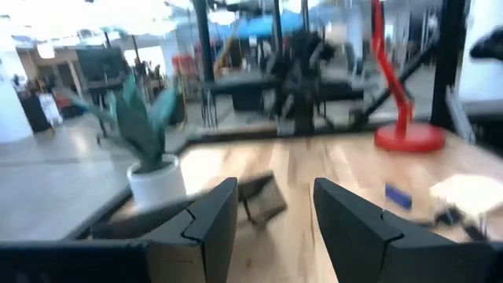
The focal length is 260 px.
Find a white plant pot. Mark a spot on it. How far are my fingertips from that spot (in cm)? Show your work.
Where the fingertips would meet: pixel (277, 189), depth: about 11.0 cm
White plant pot: pixel (158, 185), depth: about 44.1 cm
Forward = object depth - fingertip depth = 44.1 - 11.0 = 33.1 cm
Right of the fingertips: about -17.5 cm
Down from the fingertips: about 5.3 cm
Distance = sqrt(forward^2 + right^2 + down^2) = sqrt(33.1^2 + (-17.5)^2 + 5.3^2) = 37.8 cm
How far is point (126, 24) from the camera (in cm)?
309.9
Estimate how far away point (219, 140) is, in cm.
65.6
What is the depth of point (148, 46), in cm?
319.5
